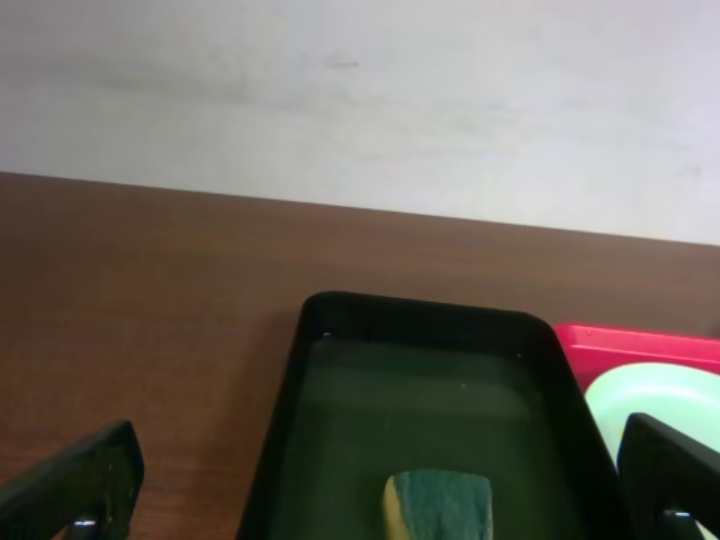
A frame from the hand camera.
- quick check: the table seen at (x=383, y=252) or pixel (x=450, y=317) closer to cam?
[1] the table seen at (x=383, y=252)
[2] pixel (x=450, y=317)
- [2]
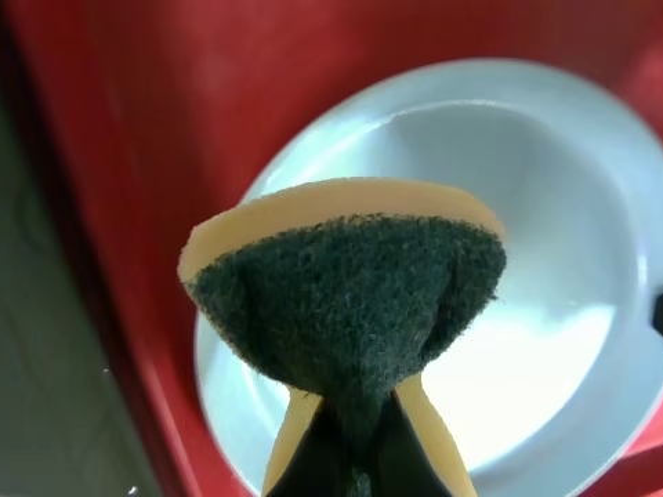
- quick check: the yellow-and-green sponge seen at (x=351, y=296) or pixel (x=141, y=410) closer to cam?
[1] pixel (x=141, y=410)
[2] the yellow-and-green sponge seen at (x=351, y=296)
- [2]
